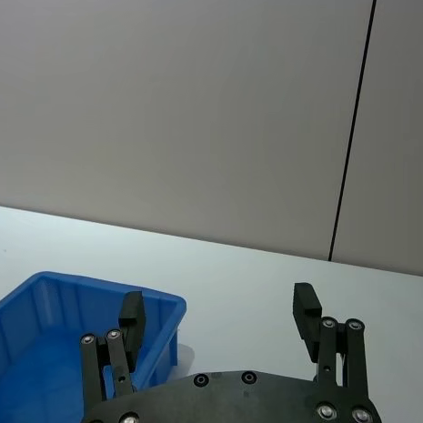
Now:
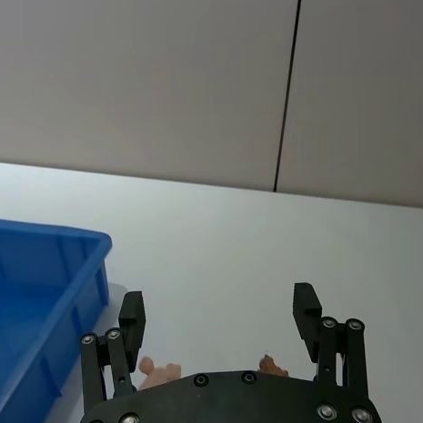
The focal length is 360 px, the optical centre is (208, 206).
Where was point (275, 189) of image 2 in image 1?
[330, 258]
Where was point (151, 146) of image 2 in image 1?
[213, 212]
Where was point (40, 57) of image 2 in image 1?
[123, 132]
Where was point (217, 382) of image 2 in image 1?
on the gripper
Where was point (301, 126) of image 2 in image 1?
[358, 201]
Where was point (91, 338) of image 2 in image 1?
on the gripper
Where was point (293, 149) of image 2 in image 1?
[349, 222]
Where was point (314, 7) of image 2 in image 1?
[372, 98]
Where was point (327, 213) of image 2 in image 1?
[385, 286]
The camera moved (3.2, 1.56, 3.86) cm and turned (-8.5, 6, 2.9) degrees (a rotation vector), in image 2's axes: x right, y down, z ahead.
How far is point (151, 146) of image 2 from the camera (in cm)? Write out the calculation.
In image 1: (213, 212)
Lens distortion: small
With the camera's turn undone = (213, 212) rotated by (8.5, -6, -2.9) degrees = (174, 159)
Disparity in x = 174 - 151 = 23 px
Pixels from centre = 174 - 208 = -34 px
Depth = (focal length * move right - pixels from centre * move ahead) / disparity = (360 * 3.2 - (-34) * 3.86) / 23 = (1152 - (-131.24)) / 23 = 1283.24 / 23 = 55.8 cm
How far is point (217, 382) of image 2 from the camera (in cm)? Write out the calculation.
In image 1: it moves with the camera, so can't triangulate
Depth: about 11.0 cm
